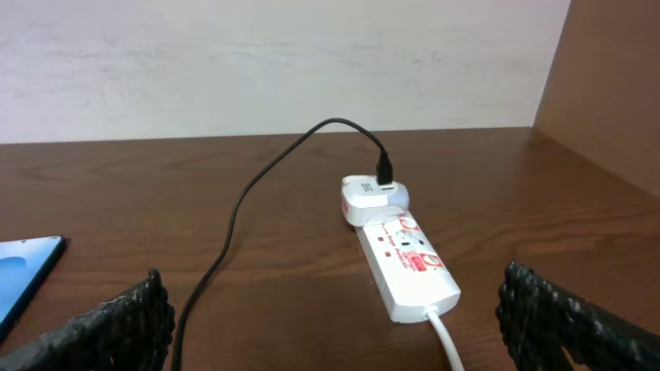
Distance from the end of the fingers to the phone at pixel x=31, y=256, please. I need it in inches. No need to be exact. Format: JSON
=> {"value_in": 15}
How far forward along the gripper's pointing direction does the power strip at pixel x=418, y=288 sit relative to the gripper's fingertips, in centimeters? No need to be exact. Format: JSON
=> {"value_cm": 15}
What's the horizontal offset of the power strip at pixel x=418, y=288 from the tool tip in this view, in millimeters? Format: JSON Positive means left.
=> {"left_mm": -77}
